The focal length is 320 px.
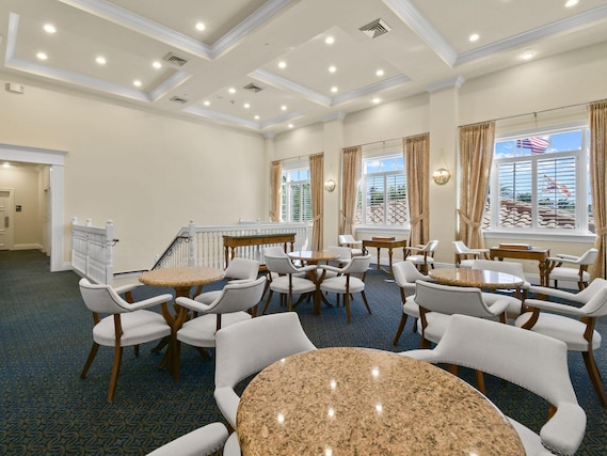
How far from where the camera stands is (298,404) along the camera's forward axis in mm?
1001

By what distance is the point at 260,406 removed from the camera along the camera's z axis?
0.99 m

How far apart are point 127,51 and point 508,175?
769 centimetres

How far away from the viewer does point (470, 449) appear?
0.82 meters

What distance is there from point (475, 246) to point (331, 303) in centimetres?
372

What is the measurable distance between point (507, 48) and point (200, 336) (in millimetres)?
6807

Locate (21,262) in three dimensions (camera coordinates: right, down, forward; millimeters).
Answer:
(-7529, 913, 8118)

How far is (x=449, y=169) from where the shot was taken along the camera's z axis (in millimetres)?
6915

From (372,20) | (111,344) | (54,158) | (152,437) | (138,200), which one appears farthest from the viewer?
(138,200)

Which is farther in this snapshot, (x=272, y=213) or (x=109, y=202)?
(x=272, y=213)

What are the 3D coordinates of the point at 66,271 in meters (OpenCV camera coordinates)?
(-5.29, 0.98, 6.83)

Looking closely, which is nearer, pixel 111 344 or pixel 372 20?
pixel 111 344

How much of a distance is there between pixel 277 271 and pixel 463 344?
2716mm

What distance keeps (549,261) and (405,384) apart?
560cm

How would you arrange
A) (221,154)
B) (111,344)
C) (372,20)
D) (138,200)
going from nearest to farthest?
1. (111,344)
2. (372,20)
3. (138,200)
4. (221,154)

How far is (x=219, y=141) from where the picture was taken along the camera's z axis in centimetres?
978

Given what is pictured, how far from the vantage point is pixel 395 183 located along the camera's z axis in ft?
27.4

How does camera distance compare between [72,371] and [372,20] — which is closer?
[72,371]

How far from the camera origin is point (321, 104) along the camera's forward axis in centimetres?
825

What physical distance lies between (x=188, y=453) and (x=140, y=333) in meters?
1.70

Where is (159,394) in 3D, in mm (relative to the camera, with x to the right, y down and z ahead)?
(-1089, 1257, 2342)

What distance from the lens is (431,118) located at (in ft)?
23.5

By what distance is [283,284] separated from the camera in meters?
4.14
